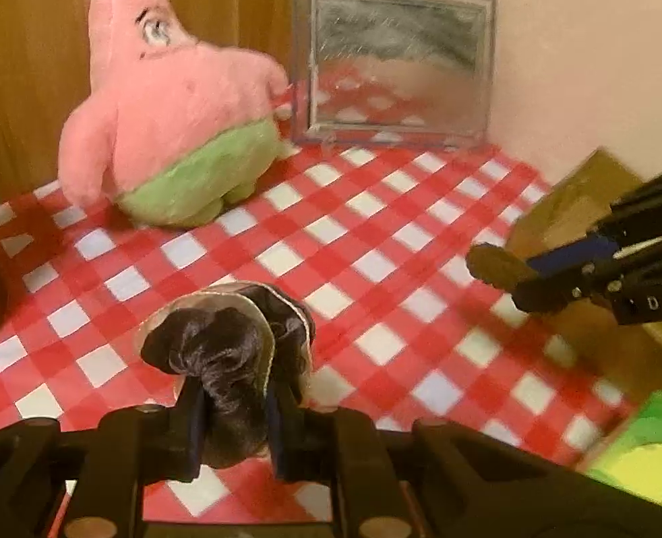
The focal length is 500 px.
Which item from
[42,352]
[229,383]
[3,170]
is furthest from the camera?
[3,170]

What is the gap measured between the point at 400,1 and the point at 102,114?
31.0cm

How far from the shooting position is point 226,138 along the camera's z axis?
368 mm

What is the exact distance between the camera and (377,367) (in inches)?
13.70

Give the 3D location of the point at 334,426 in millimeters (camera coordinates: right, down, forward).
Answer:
(1, 32, 99)

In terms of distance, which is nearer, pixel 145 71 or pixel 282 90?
pixel 145 71

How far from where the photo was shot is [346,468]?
80 millimetres

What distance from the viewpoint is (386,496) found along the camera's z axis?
7.1cm

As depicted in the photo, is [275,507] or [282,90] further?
[282,90]

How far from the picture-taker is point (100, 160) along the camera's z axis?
333 millimetres

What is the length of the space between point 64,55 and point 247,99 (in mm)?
176

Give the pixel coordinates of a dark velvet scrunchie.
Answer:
(228, 357)

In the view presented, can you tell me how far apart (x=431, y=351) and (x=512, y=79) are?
0.35 m

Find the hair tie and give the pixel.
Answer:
(488, 264)

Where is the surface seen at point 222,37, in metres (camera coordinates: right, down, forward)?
(-0.110, -0.251, 0.495)

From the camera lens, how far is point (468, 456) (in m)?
0.09

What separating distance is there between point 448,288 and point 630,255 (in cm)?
20.9

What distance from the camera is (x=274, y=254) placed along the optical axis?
16.01 inches

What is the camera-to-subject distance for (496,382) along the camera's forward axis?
350 millimetres

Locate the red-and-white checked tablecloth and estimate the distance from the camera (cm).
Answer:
(387, 270), 41.2 cm
